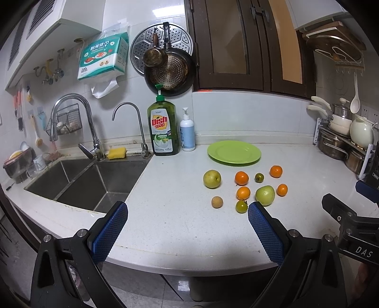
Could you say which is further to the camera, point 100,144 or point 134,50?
point 100,144

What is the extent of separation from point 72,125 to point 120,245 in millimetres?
775

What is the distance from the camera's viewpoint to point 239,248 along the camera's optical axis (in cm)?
22.1

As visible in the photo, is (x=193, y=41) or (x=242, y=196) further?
(x=193, y=41)

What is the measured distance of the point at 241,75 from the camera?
590mm

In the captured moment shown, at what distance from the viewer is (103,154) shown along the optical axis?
0.676m

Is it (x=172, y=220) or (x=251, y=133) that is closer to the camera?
(x=172, y=220)

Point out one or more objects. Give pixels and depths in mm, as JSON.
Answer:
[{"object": "steel sink", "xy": [83, 182], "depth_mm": 554}]

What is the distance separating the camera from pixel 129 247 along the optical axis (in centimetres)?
23.5

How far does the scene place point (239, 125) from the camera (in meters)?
0.645

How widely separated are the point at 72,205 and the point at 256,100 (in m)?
0.955

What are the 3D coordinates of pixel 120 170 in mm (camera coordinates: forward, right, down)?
(655, -324, 48)

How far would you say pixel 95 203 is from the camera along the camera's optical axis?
620 mm

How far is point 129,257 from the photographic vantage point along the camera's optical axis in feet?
0.704

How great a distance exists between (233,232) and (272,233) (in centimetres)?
21.7

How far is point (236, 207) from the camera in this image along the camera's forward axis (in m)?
0.300

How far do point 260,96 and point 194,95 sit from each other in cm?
30.8

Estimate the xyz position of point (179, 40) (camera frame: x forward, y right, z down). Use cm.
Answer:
(47.2, -3.4, -52.5)
